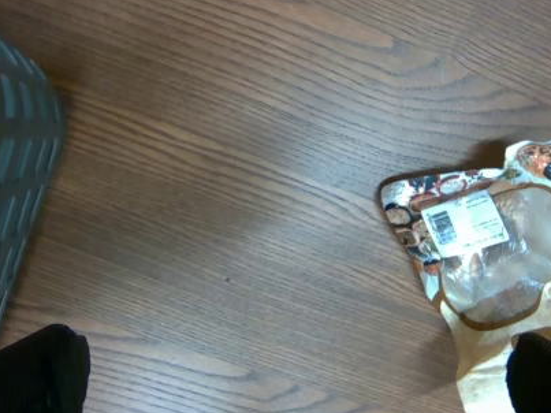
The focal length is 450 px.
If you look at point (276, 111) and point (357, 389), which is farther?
point (357, 389)

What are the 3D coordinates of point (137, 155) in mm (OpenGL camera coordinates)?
(-102, 38, -334)

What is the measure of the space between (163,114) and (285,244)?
0.441 ft

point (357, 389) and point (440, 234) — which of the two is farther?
point (357, 389)

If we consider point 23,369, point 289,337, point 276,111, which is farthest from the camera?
point 289,337

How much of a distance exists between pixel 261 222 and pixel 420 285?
0.461 feet

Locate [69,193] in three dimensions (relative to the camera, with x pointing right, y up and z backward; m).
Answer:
(-0.153, 0.010, -0.336)

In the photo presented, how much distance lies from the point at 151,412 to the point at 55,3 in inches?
12.56

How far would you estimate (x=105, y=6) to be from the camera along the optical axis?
317mm

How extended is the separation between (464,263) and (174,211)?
0.234 meters

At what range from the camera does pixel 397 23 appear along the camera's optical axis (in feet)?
1.081

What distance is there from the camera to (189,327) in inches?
14.02

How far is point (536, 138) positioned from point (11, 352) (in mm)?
381

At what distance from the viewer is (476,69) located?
1.106 ft

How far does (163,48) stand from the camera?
12.74 inches

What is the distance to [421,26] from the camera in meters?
0.331

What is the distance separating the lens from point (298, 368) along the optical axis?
0.366 metres

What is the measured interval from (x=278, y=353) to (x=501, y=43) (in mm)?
304

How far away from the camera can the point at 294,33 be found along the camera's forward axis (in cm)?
32.7

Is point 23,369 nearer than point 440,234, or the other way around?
point 23,369

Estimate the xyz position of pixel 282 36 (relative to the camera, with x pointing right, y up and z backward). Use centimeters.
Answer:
(0.5, 12.6, -32.7)

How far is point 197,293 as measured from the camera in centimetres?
35.2

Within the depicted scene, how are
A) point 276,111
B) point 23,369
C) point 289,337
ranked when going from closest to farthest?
1. point 23,369
2. point 276,111
3. point 289,337
